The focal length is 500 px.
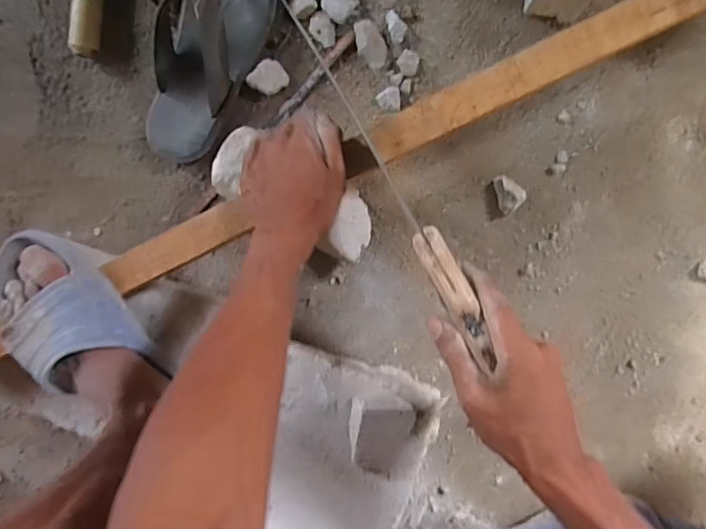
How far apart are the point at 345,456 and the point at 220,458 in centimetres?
31.5

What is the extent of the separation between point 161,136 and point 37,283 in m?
0.223

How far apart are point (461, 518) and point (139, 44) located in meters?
0.713

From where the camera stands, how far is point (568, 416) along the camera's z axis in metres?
0.368

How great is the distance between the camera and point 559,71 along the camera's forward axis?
0.454 meters

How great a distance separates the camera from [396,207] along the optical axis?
602 millimetres

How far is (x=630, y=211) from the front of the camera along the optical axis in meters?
0.578

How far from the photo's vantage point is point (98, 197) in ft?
2.091

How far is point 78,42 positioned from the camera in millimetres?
598

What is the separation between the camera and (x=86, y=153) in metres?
0.636

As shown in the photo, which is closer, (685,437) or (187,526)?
(187,526)

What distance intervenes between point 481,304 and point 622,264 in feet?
0.992

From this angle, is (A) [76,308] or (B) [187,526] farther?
(A) [76,308]

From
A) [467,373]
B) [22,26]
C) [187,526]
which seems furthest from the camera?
[22,26]

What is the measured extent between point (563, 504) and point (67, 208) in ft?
2.095

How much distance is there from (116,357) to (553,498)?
0.381 meters

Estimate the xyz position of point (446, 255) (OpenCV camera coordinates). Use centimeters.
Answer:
(7.1, -0.7, 38.2)

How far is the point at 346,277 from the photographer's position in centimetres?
61.6

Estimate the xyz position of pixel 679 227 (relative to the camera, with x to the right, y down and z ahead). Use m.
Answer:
(0.366, -0.041, 0.575)

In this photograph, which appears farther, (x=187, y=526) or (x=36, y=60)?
(x=36, y=60)

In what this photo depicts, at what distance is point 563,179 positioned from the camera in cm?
58.0

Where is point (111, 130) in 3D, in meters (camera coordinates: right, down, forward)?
(-0.307, -0.171, 0.630)

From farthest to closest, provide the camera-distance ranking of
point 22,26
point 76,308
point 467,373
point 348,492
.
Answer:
point 22,26, point 348,492, point 76,308, point 467,373
